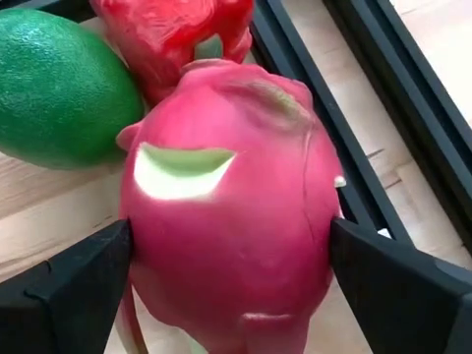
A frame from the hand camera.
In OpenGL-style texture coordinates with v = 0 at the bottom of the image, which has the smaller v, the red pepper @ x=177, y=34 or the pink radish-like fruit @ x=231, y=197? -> the pink radish-like fruit
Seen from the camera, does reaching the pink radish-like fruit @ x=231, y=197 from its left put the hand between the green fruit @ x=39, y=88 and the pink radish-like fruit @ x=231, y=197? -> yes
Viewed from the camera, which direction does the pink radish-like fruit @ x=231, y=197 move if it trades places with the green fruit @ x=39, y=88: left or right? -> left
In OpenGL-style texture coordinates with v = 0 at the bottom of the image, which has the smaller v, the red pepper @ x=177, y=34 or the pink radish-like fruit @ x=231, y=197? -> the pink radish-like fruit
